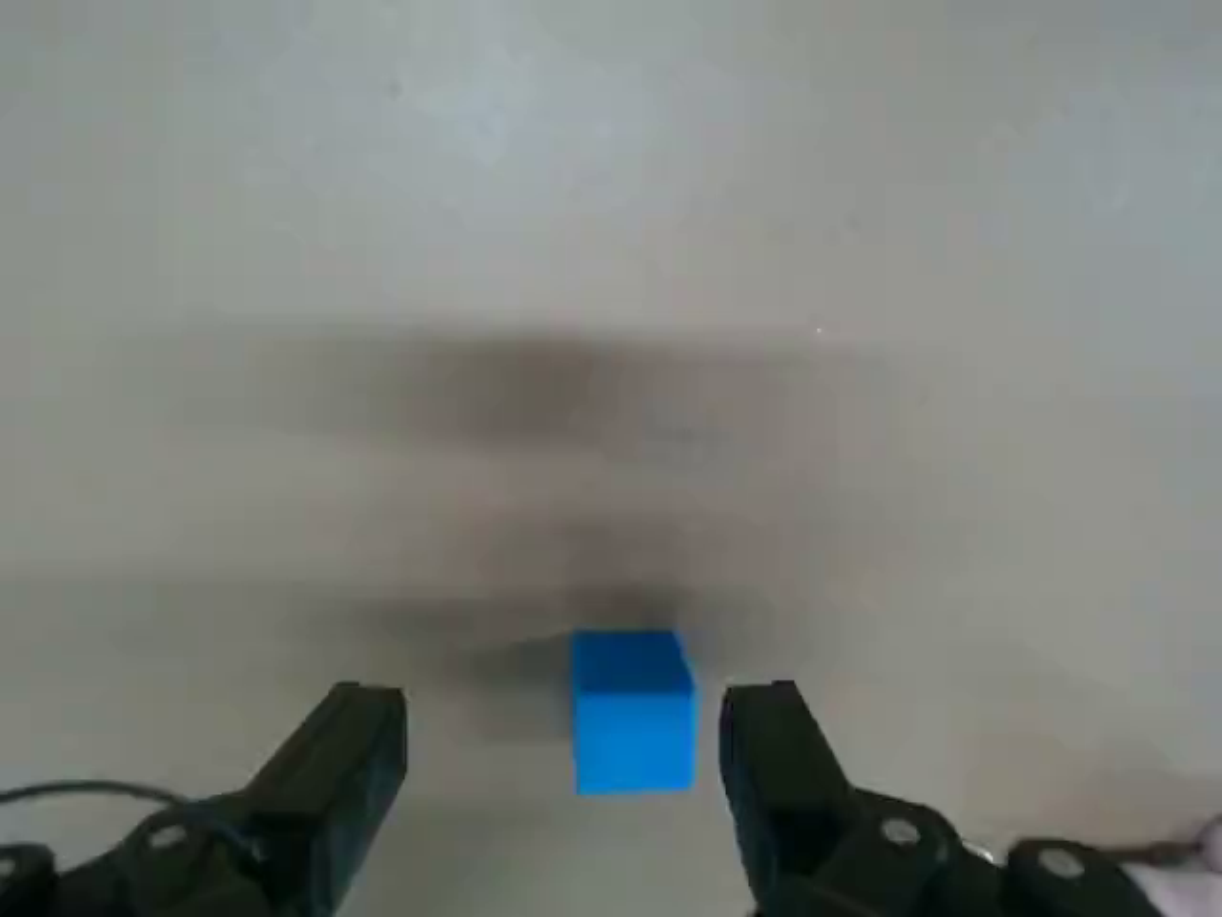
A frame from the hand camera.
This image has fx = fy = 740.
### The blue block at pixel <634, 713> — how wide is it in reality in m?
I'd say 0.036 m.

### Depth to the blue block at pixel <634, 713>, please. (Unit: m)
It's roughly 0.208 m from the lens.

